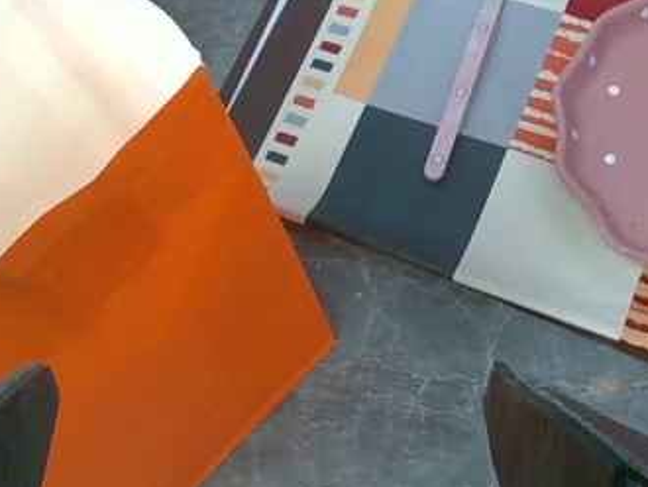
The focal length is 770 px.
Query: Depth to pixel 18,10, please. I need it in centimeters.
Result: 23.3 cm
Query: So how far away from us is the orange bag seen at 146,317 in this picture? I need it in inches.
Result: 10.1 in
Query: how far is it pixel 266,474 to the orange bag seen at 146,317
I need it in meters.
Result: 0.197 m
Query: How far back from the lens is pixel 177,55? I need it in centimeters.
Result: 20.1 cm
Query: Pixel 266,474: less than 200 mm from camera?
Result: No
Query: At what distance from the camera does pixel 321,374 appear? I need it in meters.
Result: 0.436 m
